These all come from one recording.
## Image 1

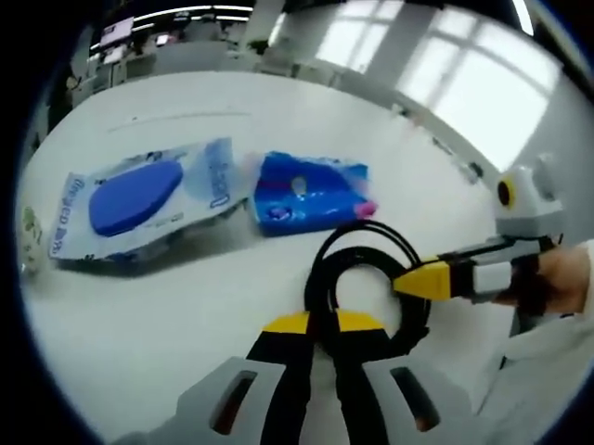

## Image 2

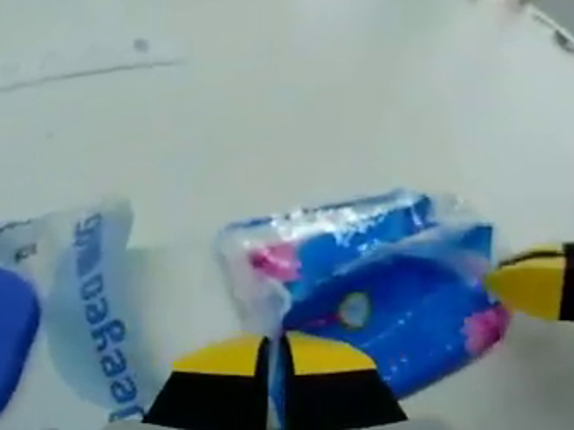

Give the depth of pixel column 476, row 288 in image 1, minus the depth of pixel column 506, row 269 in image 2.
-0.057 meters

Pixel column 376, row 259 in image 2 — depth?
0.164 meters

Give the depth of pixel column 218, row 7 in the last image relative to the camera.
0.363 meters

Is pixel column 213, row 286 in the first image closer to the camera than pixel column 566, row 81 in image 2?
yes

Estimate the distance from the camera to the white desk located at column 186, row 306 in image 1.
0.100 meters

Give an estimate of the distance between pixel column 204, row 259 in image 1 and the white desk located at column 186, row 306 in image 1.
0.039 meters

